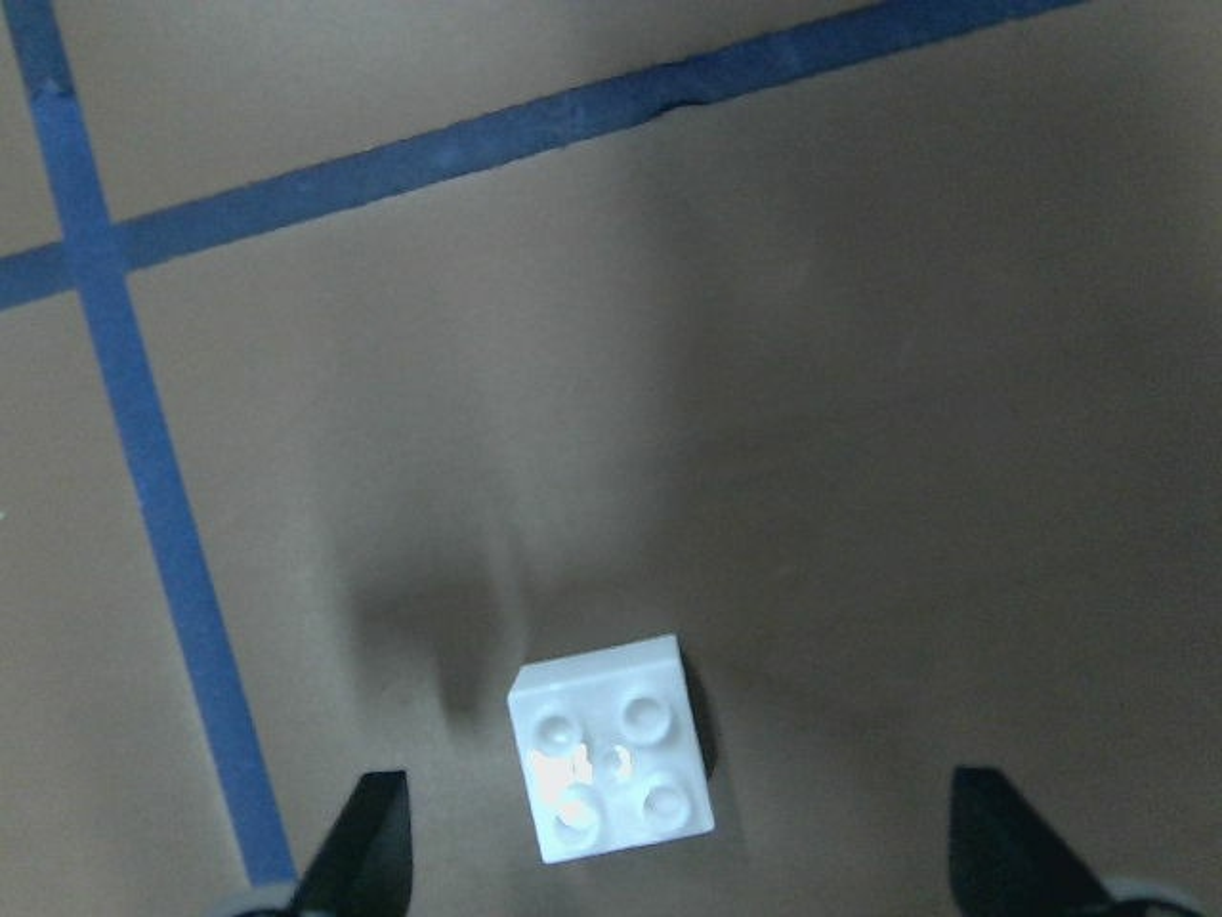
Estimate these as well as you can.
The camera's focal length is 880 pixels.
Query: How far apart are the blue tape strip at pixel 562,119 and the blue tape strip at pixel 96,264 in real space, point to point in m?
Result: 0.094
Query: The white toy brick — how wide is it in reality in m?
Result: 0.030
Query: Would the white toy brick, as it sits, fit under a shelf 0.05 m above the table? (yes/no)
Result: yes
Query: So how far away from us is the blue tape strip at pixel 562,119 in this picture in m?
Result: 0.165
